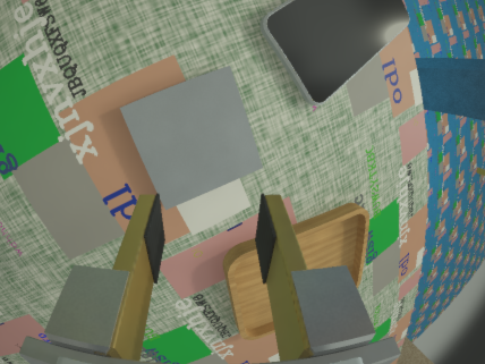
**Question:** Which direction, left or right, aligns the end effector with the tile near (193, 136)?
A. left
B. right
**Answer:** A.

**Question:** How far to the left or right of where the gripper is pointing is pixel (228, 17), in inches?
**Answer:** 0.4 inches to the right

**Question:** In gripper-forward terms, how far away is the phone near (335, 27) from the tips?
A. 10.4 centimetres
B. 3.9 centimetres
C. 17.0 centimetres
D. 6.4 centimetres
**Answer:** A.

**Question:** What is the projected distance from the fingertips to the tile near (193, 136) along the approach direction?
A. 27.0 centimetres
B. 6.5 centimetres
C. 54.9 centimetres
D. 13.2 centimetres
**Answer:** B.

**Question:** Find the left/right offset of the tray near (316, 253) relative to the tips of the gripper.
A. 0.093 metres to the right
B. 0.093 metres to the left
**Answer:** A.

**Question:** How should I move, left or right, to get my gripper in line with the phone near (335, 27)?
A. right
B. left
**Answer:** A.

